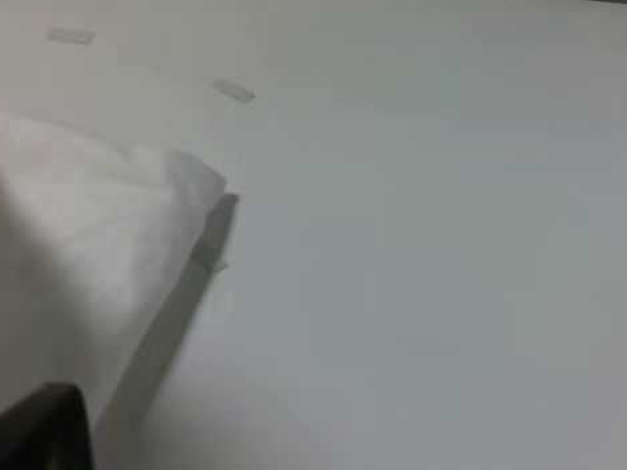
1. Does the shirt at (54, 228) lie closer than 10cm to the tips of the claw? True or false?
False
